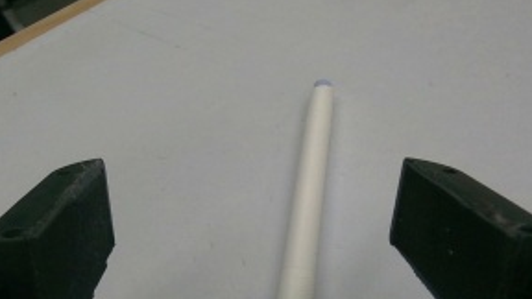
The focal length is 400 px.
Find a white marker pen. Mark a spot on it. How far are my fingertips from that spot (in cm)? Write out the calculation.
Where the fingertips would meet: at (250, 193), depth ≈ 10.8 cm
White marker pen: at (307, 218), depth ≈ 16.8 cm
Ahead = object depth - fingertip depth = 16.8 - 10.8 = 6.0 cm
Right of the fingertips ≈ 2.6 cm
Down from the fingertips ≈ 0.8 cm
Straight-line distance = √(ahead² + right² + down²) = √(6.0² + 2.6² + 0.8²) = 6.6 cm
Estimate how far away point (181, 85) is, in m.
0.265
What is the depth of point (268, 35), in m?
0.285
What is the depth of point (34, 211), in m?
0.080
